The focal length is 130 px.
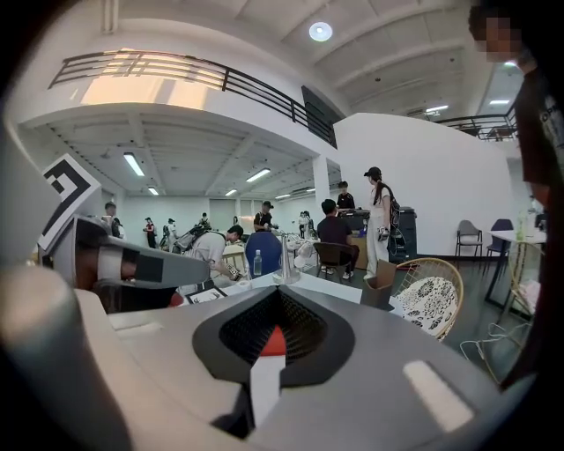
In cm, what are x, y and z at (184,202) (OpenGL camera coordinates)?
(-371.6, 80.6, -449.3)

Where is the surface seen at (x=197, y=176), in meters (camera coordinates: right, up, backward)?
(-2.582, 1.449, -3.658)

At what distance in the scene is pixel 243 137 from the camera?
222.7 cm

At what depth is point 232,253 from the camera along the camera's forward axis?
82.23 inches

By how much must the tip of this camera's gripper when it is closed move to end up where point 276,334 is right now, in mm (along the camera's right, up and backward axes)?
(-4, -253, -196)

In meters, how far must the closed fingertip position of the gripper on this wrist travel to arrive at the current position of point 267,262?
1.308

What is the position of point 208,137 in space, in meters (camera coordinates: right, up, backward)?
(-1.328, 1.571, -2.038)

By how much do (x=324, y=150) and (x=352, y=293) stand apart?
303.2 cm

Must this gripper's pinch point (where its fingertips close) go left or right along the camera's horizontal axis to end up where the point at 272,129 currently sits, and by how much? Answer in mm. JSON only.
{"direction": "left", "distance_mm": 112}

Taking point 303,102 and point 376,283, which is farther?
point 303,102

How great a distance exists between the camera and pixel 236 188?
4.651 meters

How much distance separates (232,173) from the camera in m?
3.823

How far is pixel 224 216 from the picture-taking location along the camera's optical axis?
15.952 feet

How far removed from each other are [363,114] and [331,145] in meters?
1.157

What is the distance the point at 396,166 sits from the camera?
6.595 ft

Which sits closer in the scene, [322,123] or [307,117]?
[307,117]

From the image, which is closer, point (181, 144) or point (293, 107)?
point (181, 144)

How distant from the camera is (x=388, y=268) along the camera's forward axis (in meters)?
0.325

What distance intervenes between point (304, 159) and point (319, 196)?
1.334m

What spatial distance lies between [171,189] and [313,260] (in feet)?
18.210

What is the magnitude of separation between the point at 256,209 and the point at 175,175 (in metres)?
3.012

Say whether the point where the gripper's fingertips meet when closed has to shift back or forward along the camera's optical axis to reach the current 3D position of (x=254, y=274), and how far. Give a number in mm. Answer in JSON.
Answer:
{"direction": "forward", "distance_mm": 1146}

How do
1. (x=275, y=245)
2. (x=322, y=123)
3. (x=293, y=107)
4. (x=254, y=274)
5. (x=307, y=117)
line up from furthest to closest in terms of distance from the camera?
(x=322, y=123) > (x=307, y=117) > (x=293, y=107) > (x=275, y=245) > (x=254, y=274)

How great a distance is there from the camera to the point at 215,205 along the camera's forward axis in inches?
186.79

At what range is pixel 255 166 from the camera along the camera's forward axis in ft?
11.530

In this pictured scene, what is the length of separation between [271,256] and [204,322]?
1380 mm

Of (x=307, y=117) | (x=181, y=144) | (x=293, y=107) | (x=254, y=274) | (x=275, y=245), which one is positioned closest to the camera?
(x=254, y=274)
